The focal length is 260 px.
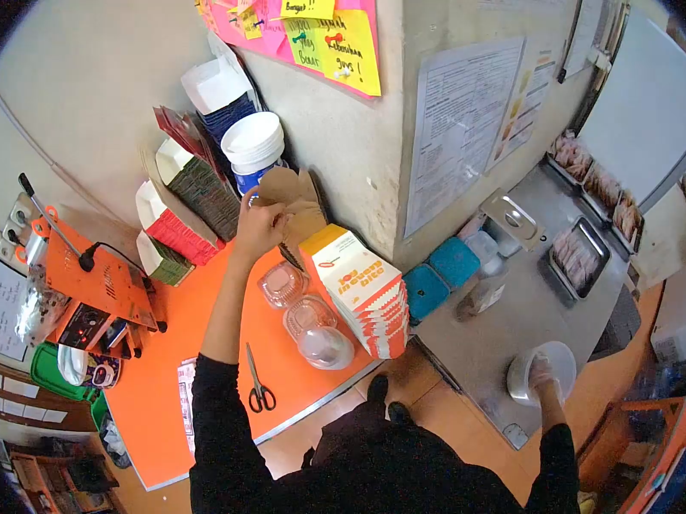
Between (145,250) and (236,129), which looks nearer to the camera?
(236,129)

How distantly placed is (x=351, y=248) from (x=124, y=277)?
0.773 m

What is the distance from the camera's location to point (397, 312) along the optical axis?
0.431 meters

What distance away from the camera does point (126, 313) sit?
57.7 cm

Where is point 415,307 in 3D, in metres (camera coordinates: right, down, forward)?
(0.178, 0.124, 0.622)

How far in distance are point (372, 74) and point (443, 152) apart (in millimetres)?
152

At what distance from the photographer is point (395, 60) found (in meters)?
0.147

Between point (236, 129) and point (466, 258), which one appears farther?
point (466, 258)

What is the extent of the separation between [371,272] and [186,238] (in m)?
0.567

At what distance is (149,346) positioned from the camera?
0.719m

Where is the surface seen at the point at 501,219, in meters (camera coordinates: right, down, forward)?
(0.422, -0.101, 0.606)

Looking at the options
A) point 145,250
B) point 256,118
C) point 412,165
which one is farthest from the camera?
point 145,250

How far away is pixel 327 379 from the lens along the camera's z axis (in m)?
0.784

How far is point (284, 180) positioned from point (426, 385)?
3.940ft

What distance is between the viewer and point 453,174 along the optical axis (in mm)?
350

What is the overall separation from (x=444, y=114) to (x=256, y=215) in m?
0.316

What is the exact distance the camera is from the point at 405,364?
4.310ft

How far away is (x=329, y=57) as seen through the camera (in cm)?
18.2

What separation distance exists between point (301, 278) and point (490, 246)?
0.528m

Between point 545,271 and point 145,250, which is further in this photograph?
point 145,250

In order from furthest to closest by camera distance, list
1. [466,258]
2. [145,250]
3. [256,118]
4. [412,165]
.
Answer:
[145,250] → [466,258] → [256,118] → [412,165]

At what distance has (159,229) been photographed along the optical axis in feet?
1.914

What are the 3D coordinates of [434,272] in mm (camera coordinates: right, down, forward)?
(218, 37, 606)
